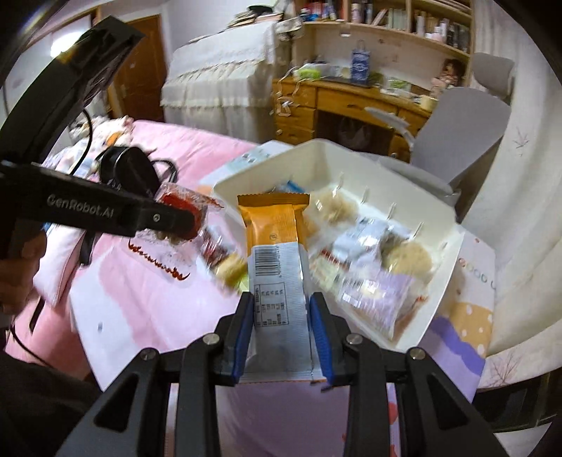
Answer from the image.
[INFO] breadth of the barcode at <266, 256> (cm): 1.6
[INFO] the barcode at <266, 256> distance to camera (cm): 13.4
